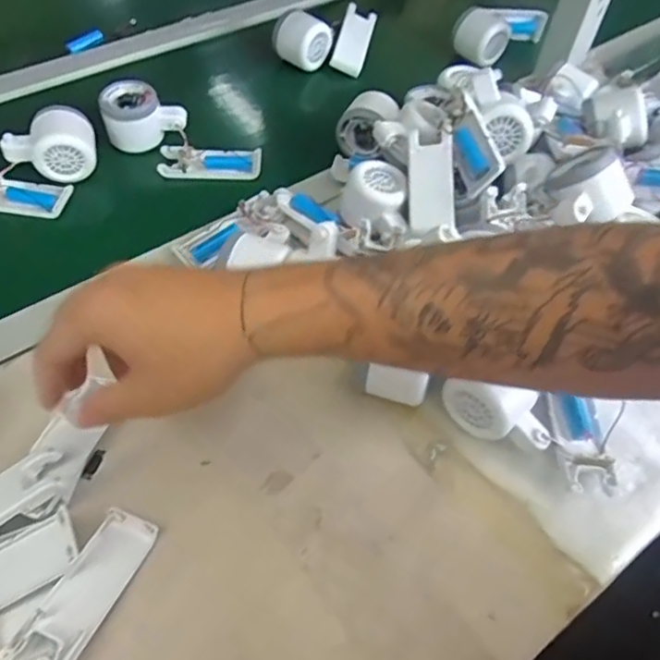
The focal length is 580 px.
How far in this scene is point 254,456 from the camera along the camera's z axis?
17.18 inches

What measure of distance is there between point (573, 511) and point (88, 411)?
13.38 inches

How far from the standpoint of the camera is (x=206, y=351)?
11.91 inches

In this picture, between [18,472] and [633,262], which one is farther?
[18,472]

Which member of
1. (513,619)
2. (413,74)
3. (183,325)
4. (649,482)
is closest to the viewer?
(183,325)

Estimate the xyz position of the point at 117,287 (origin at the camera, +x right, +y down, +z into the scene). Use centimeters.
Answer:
(-11.1, -2.2, 30.3)

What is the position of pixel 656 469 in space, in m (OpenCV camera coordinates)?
(0.249, 0.106, 0.443)

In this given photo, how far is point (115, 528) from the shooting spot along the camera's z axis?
1.302 feet

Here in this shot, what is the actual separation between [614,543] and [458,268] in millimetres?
269

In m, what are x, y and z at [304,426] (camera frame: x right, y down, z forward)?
(-0.020, 0.075, 0.451)

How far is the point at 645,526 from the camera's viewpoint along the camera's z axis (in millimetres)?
430

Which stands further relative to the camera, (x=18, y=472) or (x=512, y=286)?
(x=18, y=472)

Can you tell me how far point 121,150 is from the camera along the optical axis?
63.2 centimetres

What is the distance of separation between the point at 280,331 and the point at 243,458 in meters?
0.17

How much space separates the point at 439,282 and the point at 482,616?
24.0 centimetres

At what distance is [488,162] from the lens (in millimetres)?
490

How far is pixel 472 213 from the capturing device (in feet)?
1.67

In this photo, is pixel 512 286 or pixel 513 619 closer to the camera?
pixel 512 286

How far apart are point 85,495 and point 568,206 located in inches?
17.00

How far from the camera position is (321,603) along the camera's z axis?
380 mm

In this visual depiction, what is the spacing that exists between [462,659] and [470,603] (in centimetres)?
3.4

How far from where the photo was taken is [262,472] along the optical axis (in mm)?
429

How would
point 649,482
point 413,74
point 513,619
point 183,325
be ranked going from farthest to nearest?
point 413,74, point 649,482, point 513,619, point 183,325
